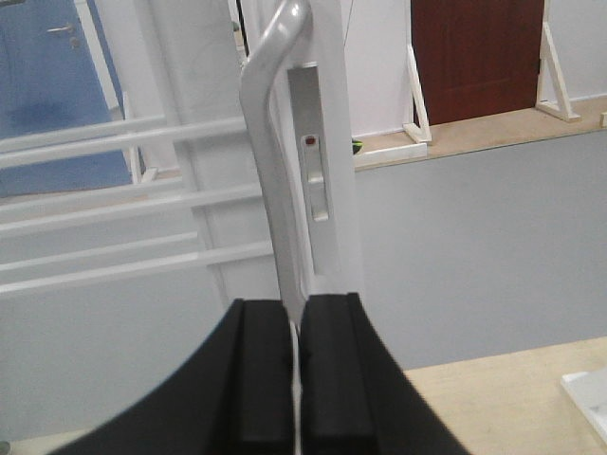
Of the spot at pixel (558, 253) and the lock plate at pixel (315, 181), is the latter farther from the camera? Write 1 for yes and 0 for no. 0
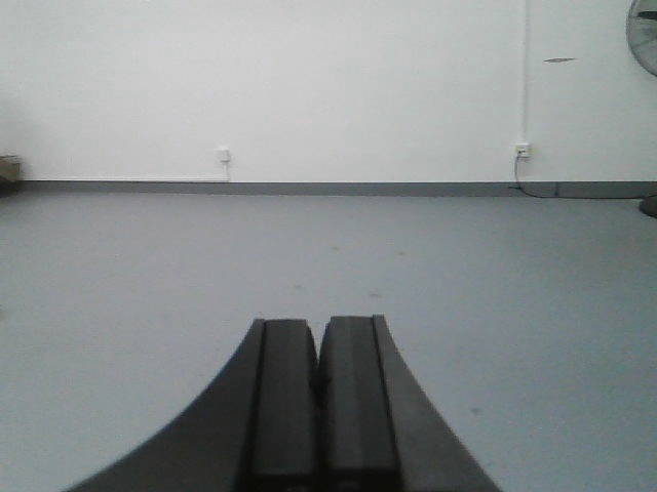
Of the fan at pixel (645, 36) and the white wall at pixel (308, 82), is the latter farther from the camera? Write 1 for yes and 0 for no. 1
